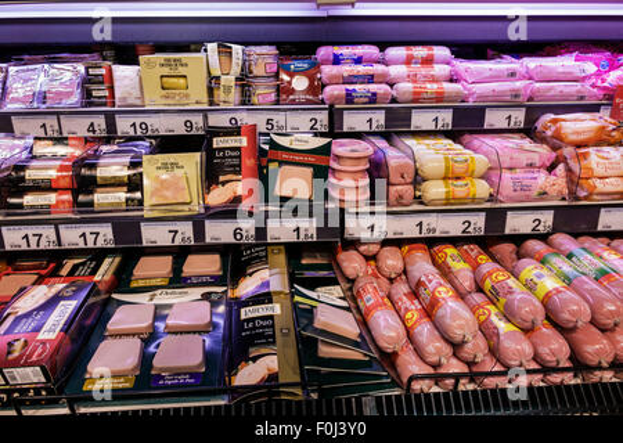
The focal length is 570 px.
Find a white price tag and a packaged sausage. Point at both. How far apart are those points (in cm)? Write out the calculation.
White price tag: pixel (86, 236), depth ≈ 85.0 cm
Packaged sausage: pixel (500, 332), depth ≈ 84.9 cm
Difference across the image ≈ 63.8 cm
Depth difference = 85.0 - 84.9 = 0.1 cm
Straight-line distance = √(difference across the image² + depth difference²) = √(63.8² + 0.1²) = 63.8 cm
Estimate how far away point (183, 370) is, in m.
0.780
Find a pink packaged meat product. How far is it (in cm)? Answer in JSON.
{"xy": [510, 150], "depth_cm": 98.5}
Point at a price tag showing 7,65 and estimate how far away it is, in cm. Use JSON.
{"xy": [166, 233], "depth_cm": 85.7}
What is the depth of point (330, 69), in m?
1.128
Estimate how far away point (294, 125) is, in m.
1.042
